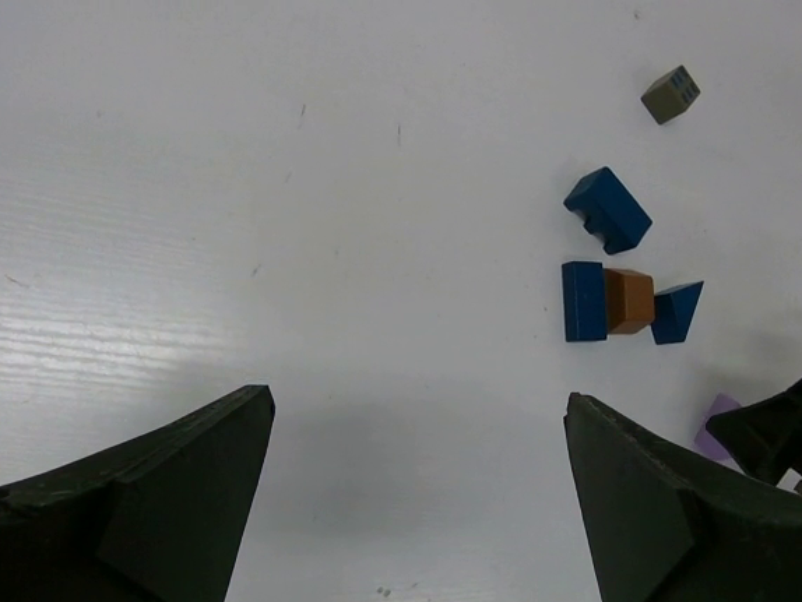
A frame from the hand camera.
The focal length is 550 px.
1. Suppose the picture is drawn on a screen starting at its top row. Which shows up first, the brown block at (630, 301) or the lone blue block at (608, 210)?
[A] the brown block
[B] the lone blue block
B
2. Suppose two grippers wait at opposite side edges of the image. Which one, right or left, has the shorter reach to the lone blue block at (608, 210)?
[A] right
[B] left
A
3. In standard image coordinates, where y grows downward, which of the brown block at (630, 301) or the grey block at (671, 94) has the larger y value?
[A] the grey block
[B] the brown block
B
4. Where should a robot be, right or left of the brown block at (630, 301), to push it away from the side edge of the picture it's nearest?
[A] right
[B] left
A
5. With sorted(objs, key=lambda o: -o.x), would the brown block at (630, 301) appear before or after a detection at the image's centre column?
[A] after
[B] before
B
